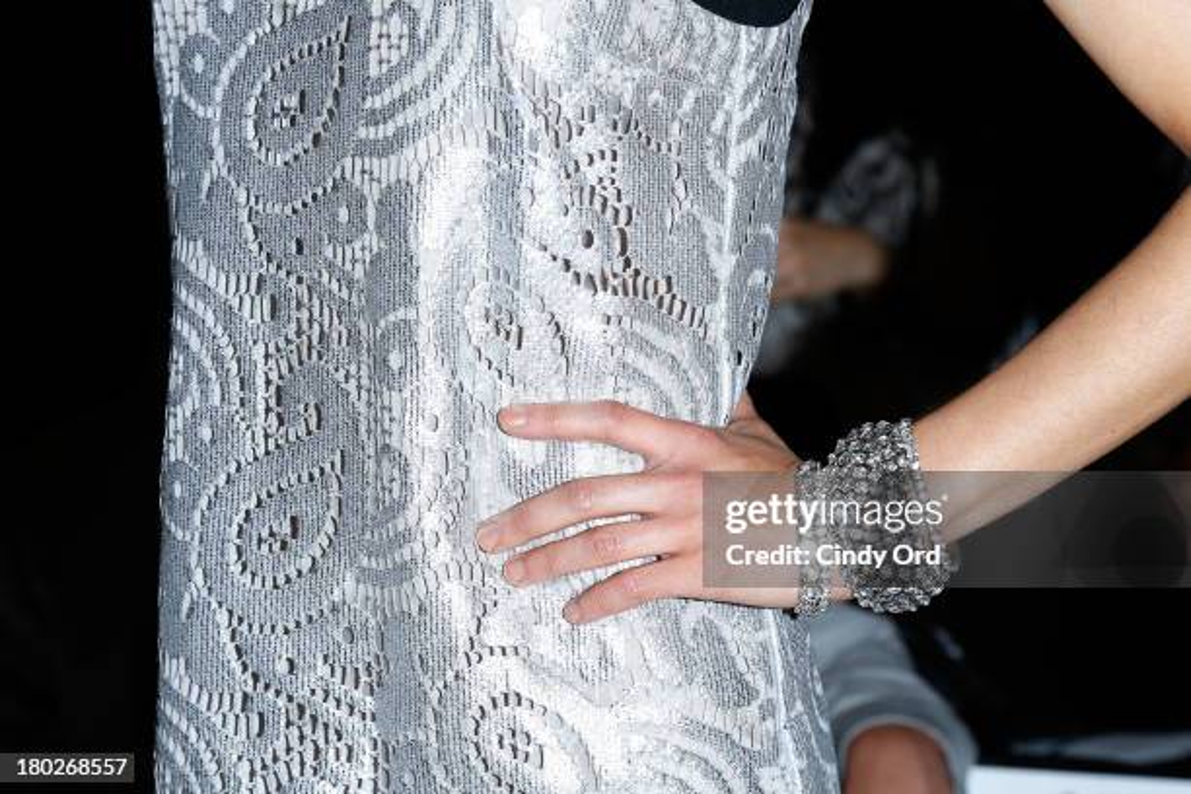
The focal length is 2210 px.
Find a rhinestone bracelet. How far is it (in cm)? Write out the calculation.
Position in the image: (866, 485)
Opposite edges: (857, 429), (900, 612)
Size in pixels = sqrt((900 - 857)^2 + (612 - 429)^2) = 188 px
True size: about 8.0 cm
Distance = focal length * true size / size in pixels = 2210 * 8.0 / 188 = 94.0 cm
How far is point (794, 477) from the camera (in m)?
0.949
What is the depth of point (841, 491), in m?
0.939
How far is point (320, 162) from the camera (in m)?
0.824
